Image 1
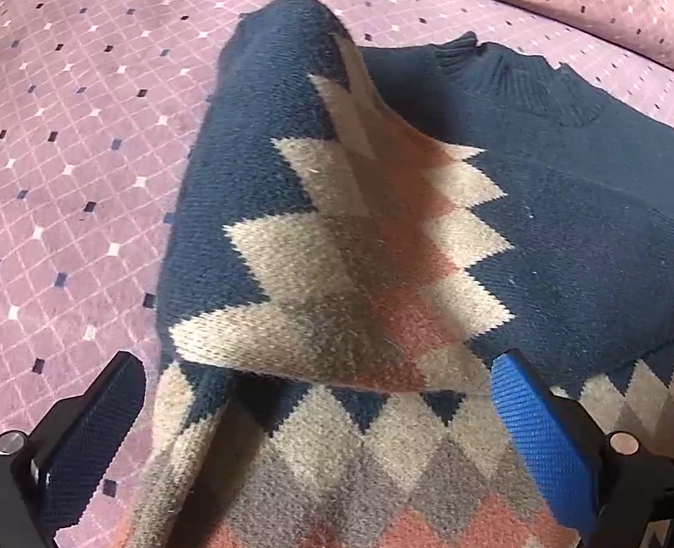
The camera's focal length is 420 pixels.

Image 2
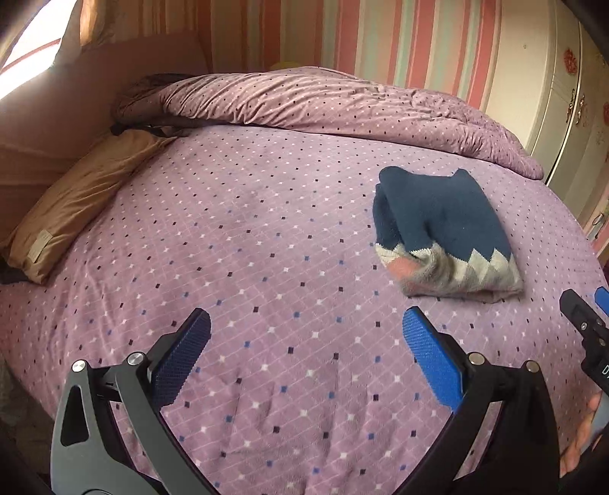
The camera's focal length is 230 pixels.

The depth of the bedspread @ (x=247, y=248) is 37.1 centimeters.
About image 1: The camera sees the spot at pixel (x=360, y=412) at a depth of 18.7 centimeters.
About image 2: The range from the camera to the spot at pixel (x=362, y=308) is 30.1 centimeters.
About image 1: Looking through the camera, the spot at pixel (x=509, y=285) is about 22.0 centimeters away.
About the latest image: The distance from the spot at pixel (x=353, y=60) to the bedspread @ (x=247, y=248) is 158.6 centimeters.
